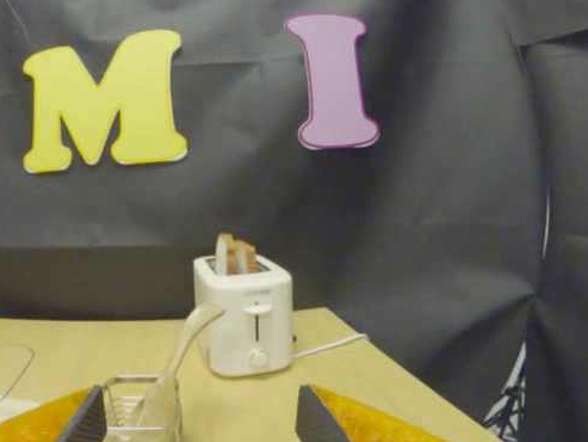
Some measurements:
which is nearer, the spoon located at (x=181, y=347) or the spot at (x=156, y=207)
The spoon located at (x=181, y=347)
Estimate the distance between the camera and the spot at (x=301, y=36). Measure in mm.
Approx. 712 mm
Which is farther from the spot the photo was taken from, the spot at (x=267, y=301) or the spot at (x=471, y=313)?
The spot at (x=471, y=313)
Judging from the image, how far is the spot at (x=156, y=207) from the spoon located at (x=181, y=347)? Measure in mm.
Approx. 420 mm
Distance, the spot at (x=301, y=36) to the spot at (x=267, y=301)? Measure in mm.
Approx. 573 mm
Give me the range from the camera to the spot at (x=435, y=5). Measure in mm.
Approx. 729 mm
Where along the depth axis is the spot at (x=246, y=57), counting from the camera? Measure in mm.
Approx. 713 mm
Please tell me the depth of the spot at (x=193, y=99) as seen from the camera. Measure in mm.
Approx. 709 mm
